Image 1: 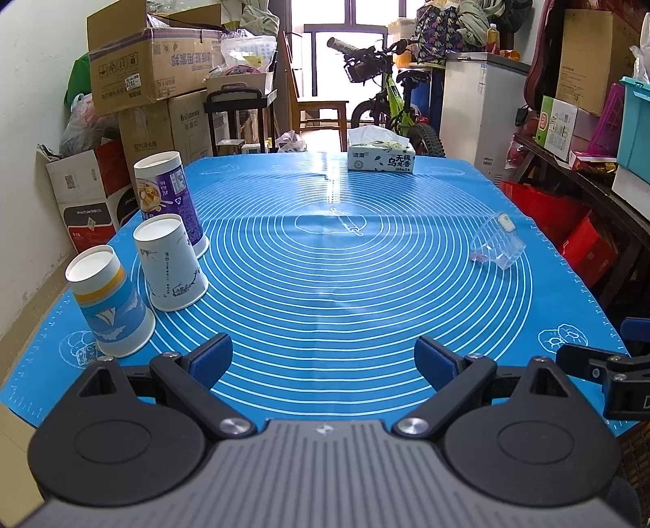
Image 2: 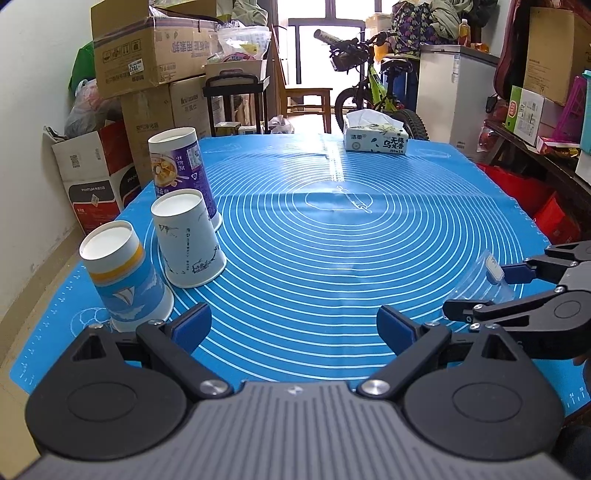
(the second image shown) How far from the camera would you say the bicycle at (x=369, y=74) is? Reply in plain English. Its depth is about 49.5 inches.
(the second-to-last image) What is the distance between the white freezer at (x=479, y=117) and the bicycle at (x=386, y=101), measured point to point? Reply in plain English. About 19.1 inches apart.
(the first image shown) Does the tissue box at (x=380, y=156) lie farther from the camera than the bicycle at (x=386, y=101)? no
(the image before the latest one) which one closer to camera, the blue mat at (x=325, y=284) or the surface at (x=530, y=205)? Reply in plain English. That's the blue mat at (x=325, y=284).
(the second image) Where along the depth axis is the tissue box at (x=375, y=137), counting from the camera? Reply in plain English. 20.4 inches, roughly.
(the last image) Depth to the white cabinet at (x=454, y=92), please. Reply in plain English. 44.2 inches or so.
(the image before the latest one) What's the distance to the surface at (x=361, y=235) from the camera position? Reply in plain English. Roughly 14.9 inches from the viewpoint.
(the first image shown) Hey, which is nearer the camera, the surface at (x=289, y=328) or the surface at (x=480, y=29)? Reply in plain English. The surface at (x=289, y=328), I think.
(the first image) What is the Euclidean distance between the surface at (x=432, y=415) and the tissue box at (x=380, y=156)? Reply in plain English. That's roughly 21.7 inches.
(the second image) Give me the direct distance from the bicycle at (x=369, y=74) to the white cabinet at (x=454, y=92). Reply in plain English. About 18.6 inches, straight-line.
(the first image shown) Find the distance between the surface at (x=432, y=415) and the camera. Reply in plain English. 2.5 inches or so.
